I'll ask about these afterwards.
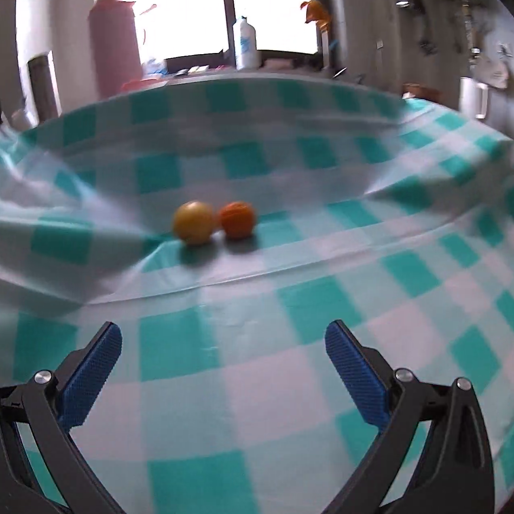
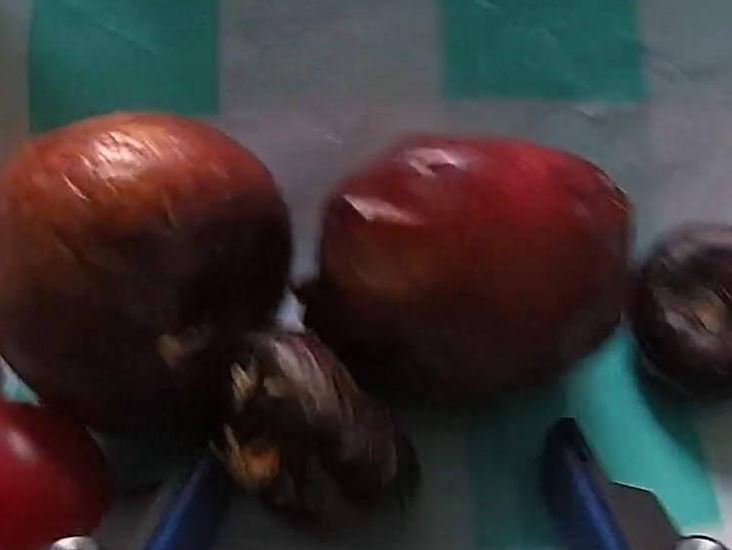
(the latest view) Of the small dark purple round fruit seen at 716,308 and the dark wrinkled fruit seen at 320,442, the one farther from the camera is the small dark purple round fruit.
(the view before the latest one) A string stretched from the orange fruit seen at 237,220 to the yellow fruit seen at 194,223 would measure 45 mm.
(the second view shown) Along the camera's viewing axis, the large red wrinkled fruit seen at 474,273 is 97 mm out.
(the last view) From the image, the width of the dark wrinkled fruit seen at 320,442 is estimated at 34 mm.
